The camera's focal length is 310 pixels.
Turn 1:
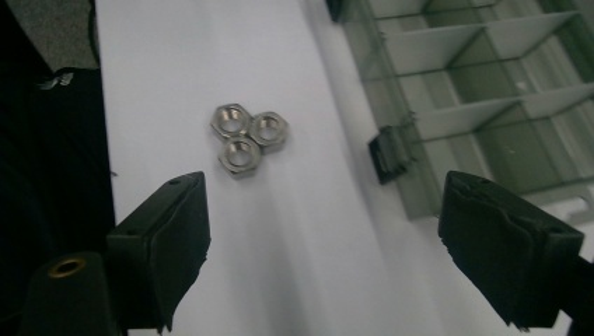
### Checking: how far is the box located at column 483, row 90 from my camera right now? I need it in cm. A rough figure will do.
18

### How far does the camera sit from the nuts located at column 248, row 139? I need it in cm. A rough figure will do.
18

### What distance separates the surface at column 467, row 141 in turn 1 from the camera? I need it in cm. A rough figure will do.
19

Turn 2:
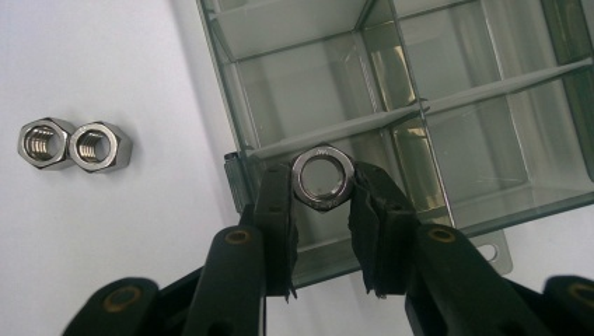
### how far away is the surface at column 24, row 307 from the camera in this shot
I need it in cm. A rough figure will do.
14

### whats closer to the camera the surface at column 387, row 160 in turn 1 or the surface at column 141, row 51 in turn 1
surface at column 387, row 160 in turn 1

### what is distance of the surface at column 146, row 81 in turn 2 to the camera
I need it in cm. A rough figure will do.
14

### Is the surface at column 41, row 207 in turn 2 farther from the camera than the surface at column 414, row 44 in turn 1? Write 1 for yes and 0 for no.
0

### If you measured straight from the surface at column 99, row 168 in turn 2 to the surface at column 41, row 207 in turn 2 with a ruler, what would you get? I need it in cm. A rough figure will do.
4

